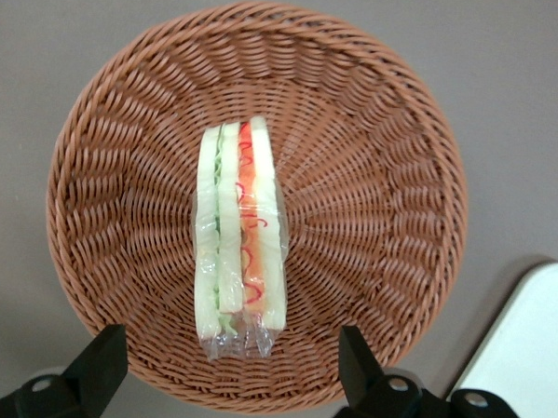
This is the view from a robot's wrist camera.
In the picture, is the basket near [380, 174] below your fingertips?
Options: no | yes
no
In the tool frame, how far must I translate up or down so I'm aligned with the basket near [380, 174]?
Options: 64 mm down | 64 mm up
64 mm up
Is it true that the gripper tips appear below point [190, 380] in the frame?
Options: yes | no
no
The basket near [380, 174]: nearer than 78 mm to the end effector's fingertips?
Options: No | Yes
No
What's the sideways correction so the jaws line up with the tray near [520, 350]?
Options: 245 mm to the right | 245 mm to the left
245 mm to the right
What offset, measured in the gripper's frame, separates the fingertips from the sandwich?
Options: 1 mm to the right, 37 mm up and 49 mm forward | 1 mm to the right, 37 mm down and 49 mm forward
1 mm to the right, 37 mm up and 49 mm forward
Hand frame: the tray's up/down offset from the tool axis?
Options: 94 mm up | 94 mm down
94 mm down
